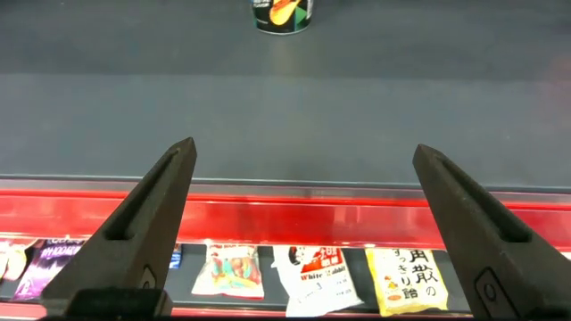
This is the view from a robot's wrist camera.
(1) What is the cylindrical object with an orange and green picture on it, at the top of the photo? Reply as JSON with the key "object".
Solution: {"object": "can"}
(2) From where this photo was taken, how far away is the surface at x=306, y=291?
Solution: 44.7 cm
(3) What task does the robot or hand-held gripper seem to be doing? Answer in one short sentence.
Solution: It seems to be picking up or placing items on store shelves.
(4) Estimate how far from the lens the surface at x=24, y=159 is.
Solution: 18.8 cm
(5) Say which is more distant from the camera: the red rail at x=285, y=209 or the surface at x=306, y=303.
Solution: The surface at x=306, y=303
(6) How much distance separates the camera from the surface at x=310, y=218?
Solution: 17.8 cm
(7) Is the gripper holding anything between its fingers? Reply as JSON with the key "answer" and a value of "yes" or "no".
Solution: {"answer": "no"}
